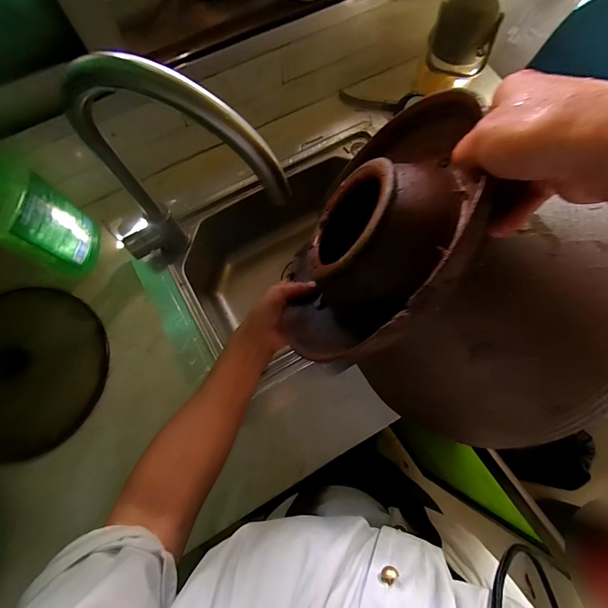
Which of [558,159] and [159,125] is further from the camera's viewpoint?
[159,125]

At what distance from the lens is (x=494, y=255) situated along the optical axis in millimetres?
239

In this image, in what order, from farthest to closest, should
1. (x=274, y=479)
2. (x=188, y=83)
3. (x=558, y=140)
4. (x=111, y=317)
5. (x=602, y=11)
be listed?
(x=602, y=11) → (x=111, y=317) → (x=274, y=479) → (x=188, y=83) → (x=558, y=140)

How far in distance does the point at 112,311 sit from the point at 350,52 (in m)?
0.620

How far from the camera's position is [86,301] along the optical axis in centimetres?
52.7

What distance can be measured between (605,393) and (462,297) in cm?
14.1

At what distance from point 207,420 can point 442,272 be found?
0.884 feet

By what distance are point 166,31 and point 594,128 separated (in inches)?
23.33

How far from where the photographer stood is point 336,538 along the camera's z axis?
24.2 centimetres

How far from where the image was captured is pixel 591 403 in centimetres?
25.7

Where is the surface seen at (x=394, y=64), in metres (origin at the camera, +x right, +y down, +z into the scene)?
(0.181, -0.477, 0.644)

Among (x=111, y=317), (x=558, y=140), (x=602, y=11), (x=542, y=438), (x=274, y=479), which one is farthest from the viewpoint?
(x=602, y=11)

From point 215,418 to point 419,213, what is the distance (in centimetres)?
27.8

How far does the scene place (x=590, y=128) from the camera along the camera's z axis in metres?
0.137

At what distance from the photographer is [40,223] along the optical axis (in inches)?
16.81

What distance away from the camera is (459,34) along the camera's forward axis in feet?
1.702

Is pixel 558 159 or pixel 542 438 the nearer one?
pixel 558 159

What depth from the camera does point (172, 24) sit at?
19.77 inches

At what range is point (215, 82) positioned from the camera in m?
0.509

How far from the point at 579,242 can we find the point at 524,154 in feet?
0.404

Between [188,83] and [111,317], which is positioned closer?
[188,83]

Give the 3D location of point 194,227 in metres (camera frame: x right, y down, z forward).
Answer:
(-0.198, -0.138, 0.584)

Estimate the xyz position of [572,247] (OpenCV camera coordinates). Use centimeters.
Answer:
(19.6, -4.1, 23.5)
